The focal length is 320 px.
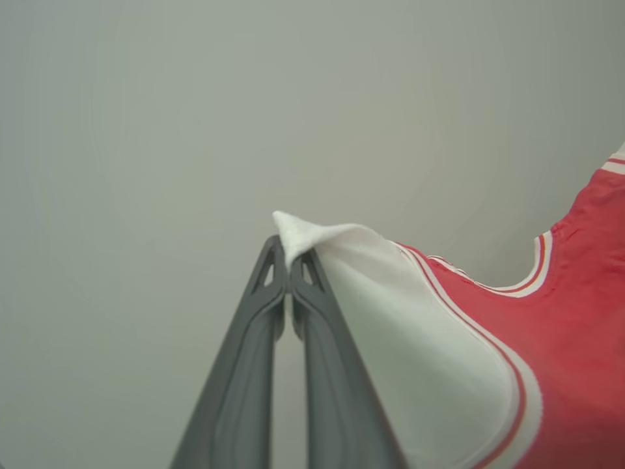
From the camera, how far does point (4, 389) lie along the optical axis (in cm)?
32.0

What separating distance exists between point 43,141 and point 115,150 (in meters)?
0.081

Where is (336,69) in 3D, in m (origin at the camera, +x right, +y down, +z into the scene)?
(0.030, -0.207, 0.395)

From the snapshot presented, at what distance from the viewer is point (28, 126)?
0.316 meters

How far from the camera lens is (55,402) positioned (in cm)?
33.7

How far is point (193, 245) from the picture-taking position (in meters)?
0.379

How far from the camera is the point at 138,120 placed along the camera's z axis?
34.3cm

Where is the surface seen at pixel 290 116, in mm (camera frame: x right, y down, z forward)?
(-27, -146, 389)

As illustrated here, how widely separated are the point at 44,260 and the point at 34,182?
92 millimetres

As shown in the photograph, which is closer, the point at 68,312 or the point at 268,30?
the point at 68,312

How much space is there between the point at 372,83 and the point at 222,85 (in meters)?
0.191

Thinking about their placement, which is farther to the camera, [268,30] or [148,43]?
[268,30]

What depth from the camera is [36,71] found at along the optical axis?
0.309 meters

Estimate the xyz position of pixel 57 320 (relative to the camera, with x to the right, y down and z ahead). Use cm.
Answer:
(-28.7, 9.8, 32.5)

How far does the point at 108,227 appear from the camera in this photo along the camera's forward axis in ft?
1.137

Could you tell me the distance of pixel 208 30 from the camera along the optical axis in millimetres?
345

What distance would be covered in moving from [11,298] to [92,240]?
0.115 m

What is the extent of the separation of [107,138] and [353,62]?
1.031 ft

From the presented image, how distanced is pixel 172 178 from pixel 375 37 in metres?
0.310

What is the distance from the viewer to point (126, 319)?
1.132 feet
